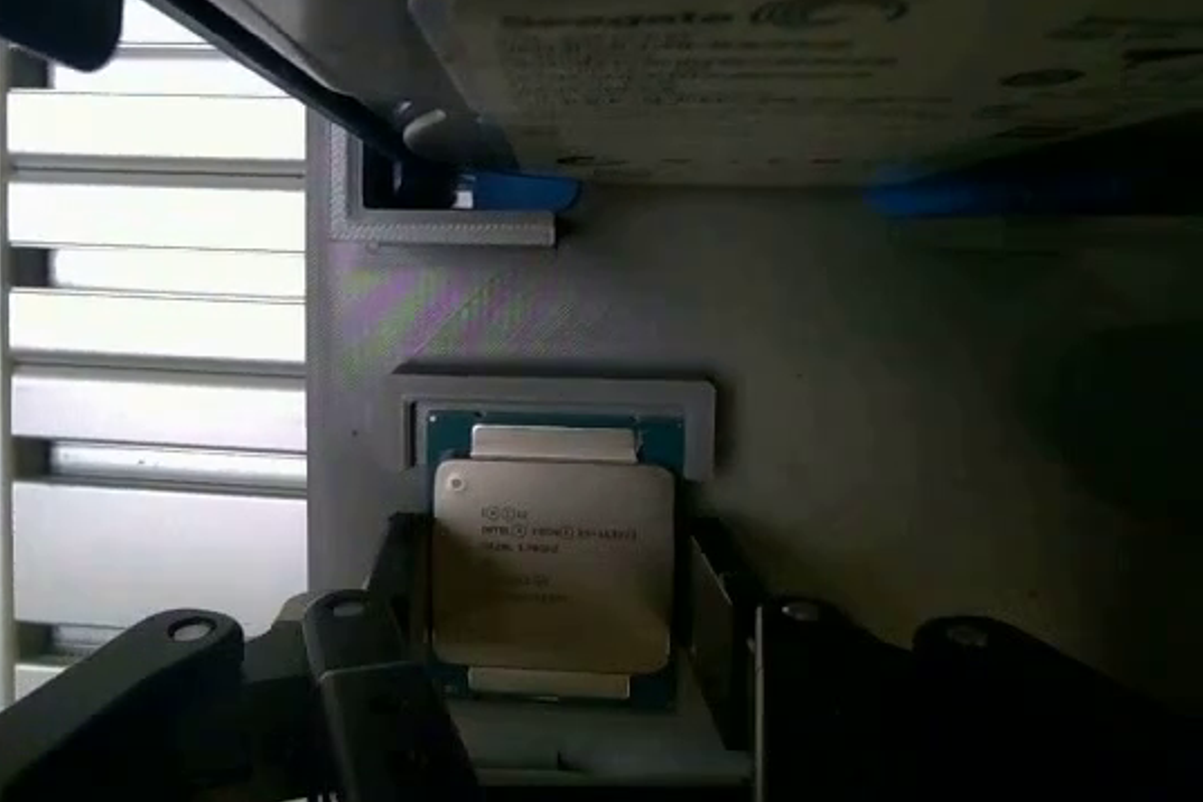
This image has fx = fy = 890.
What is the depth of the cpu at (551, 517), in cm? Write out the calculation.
Physical span ~ 4.7 cm
Edge pixels: (546, 697), (554, 419)
Span in the image = sqrt((554 - 546)**2 + (697 - 419)**2) = 278 px
Distance = focal length * physical span / span in the image = 890 * 4.7 / 278 = 15.0 cm
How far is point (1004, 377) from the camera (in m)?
0.157
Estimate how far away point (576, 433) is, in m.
0.154
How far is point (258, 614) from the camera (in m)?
0.178
